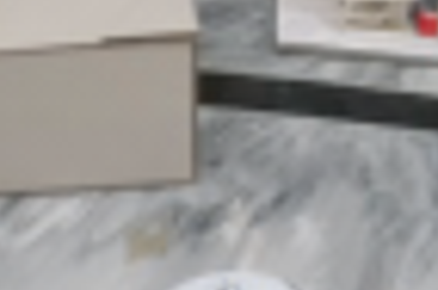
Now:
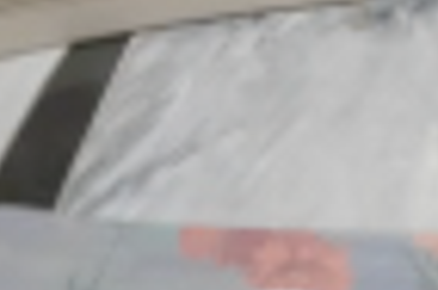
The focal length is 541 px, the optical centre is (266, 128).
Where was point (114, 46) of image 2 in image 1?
out of view
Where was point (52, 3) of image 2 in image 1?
out of view
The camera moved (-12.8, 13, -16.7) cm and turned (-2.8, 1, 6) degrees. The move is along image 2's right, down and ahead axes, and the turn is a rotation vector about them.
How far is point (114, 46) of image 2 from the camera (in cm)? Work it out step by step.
Match in image 1: out of view, so can't triangulate
Depth by eye ~ 39.5 cm
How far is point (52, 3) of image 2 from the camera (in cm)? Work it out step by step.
Match in image 1: out of view, so can't triangulate
Depth by eye ~ 37.5 cm
